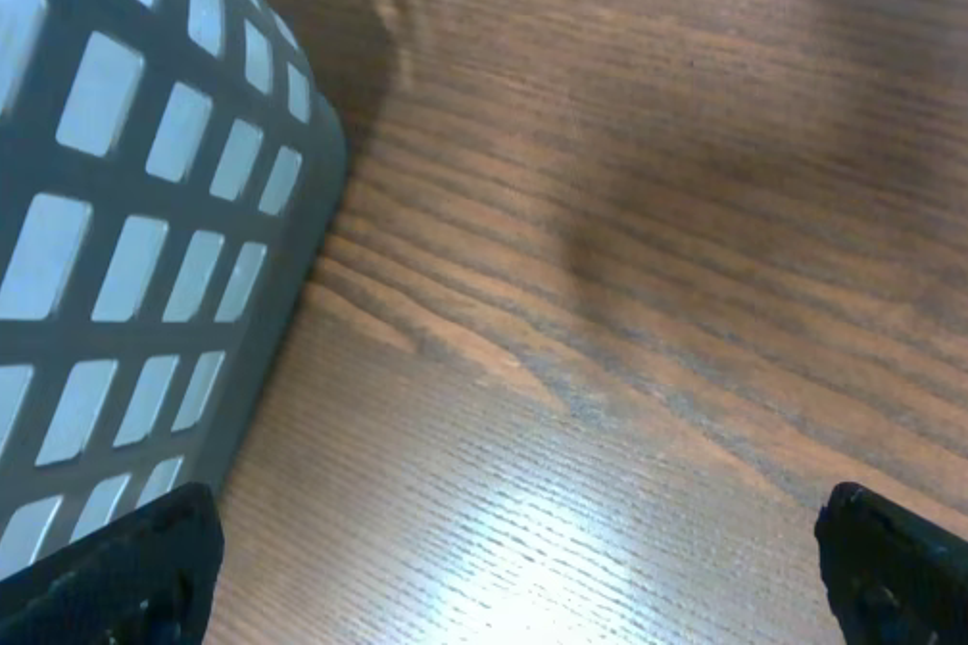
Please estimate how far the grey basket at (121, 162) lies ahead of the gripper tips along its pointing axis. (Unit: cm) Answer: 5.3 cm
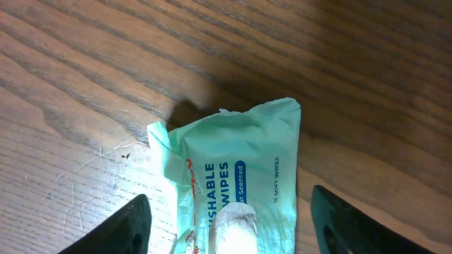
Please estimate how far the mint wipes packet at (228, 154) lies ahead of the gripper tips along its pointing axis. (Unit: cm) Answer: 2.6 cm
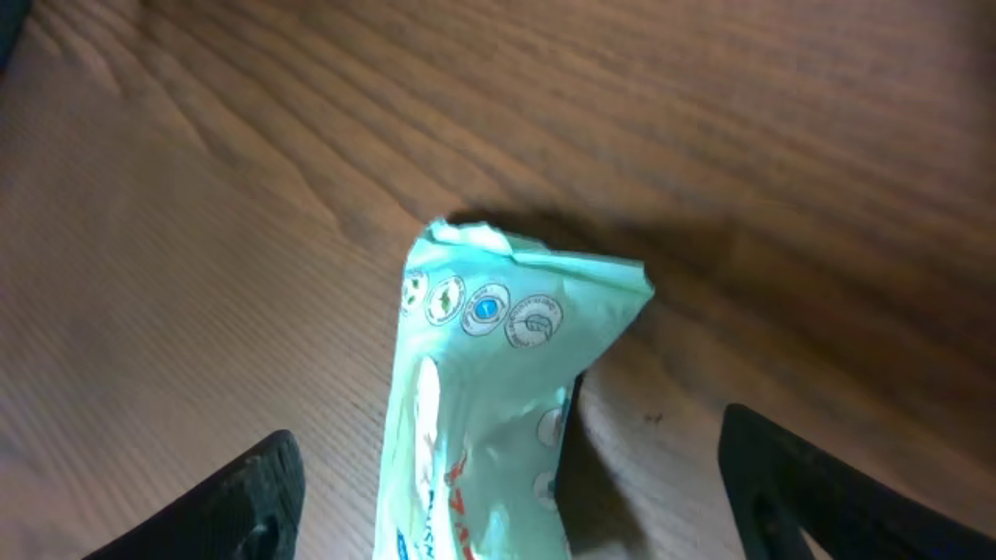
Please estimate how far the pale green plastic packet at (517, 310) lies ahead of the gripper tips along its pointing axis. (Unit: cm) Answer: 2.8 cm
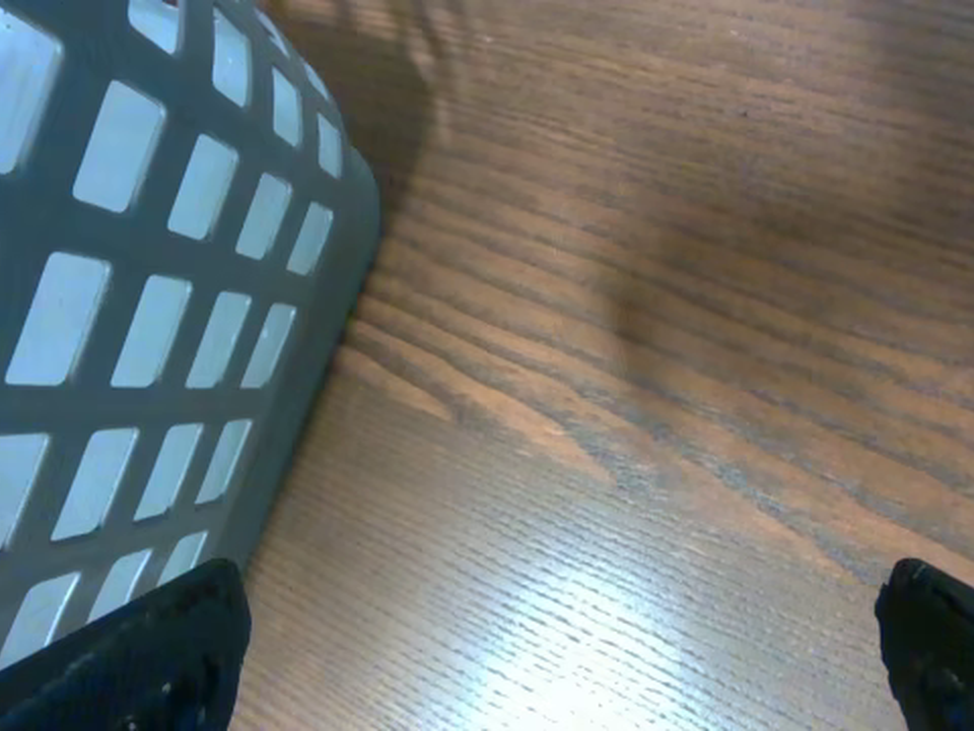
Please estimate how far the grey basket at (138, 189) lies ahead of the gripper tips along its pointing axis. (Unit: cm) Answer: 5.2 cm
